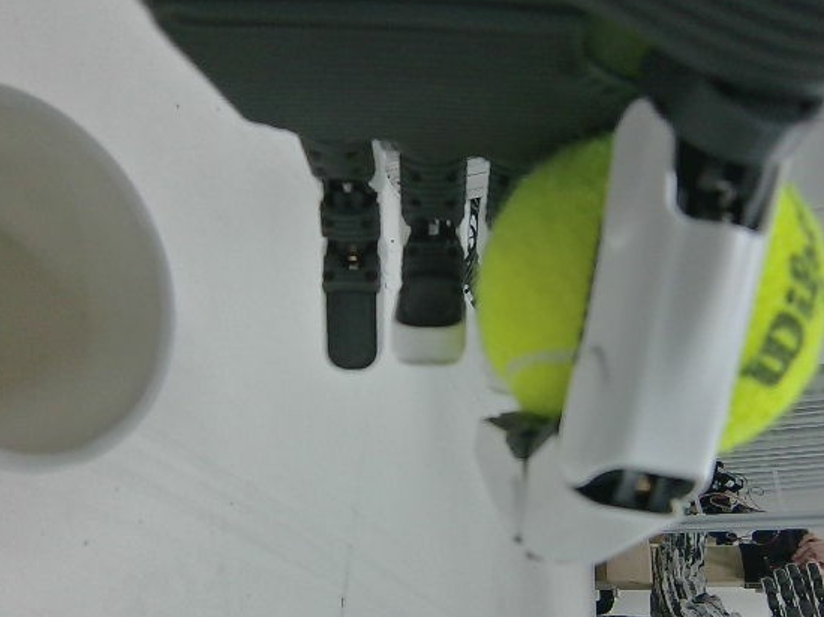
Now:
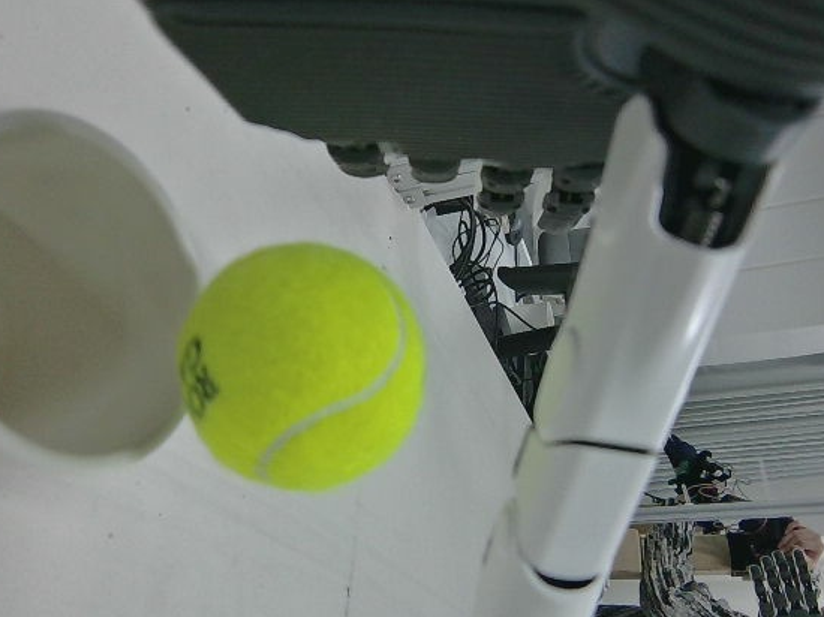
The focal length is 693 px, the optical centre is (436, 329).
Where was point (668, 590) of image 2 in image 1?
[680, 602]
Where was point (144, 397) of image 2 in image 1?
[109, 397]
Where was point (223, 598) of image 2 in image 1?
[208, 608]
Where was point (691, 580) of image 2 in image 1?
[703, 592]
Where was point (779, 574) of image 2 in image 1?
[793, 587]
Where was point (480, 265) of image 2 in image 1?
hidden
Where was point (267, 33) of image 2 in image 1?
on the gripper
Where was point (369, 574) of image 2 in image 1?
[365, 584]
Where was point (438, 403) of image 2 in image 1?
[440, 410]
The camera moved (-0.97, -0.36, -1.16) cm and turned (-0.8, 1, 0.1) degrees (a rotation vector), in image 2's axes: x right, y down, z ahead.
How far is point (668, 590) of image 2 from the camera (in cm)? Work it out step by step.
Match in image 1: (680, 602)
Lens distortion: small
With the camera's turn undone = (680, 602) rotated by (0.8, -1, -0.1) degrees = (666, 589)
Parallax in x = 666 - 668 = -2 px, too small to triangulate
Estimated depth ≈ 147.5 cm
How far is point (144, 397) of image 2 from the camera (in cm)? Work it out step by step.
Match in image 1: (109, 397)
Lens distortion: small
With the camera's turn undone = (109, 397) rotated by (0.8, -1, -0.1) degrees = (95, 388)
Parallax in x = 95 - 144 = -49 px
Pixels from centre = 95 - 436 = -341 px
Depth = (focal length · move right - pixels from centre · move ahead) / parallax = (693 · (-0.97) - (-341) · (-1.16)) / (-49) = (-672.21 - 395.56) / (-49) = -1067.77 / (-49) = 21.8 cm
